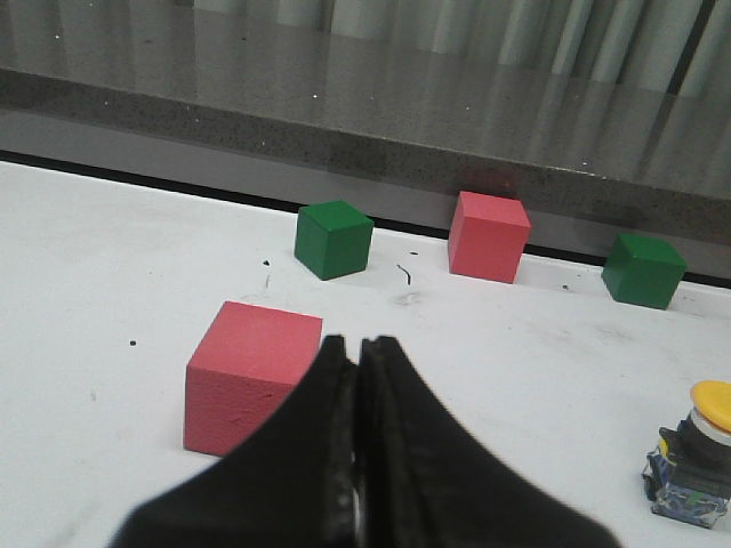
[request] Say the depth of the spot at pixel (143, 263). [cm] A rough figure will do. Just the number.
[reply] 46
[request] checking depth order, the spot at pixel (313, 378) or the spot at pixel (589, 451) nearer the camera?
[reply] spot at pixel (313, 378)
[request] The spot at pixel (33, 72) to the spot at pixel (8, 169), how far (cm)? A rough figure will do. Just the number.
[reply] 10
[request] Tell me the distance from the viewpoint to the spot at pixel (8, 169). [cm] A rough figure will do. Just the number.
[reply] 57
